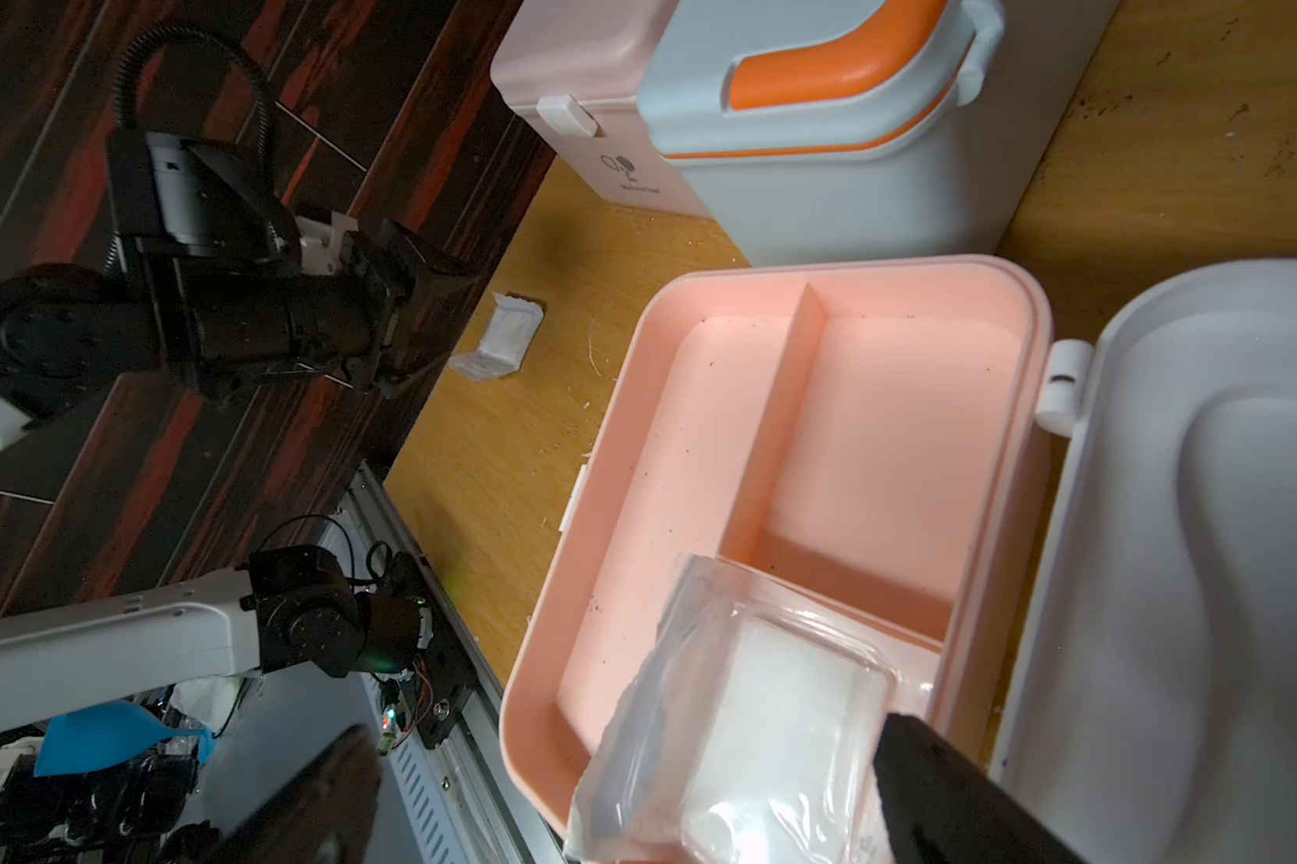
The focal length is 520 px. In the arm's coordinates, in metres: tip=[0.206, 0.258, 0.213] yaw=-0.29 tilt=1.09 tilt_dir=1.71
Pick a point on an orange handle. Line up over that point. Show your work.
Orange handle: pixel (846, 64)
Spot straight below the gripper: (820, 746)
Offset right in the picture: about 0.061 m
Offset up in the picture: about 0.208 m
Picture right, in the arm's axes = (cos(yaw), sin(yaw)) = (cos(-0.29), sin(-0.29)) = (0.958, -0.286)
Picture up, in the arm's axes = (-sin(yaw), cos(yaw)) = (0.286, 0.958)
Move = offset right * picture right + offset up * picture up = 0.061 * (0.958, -0.286) + 0.208 * (0.286, 0.958) = (0.118, 0.182) m
Goal = tip + move = (0.206, 0.258) + (0.118, 0.182) = (0.324, 0.440) m
Length of the move = sqrt(0.118^2 + 0.182^2) = 0.217 m
Lined up to begin with (within 0.02 m)? 0.217 >= 0.02, so no
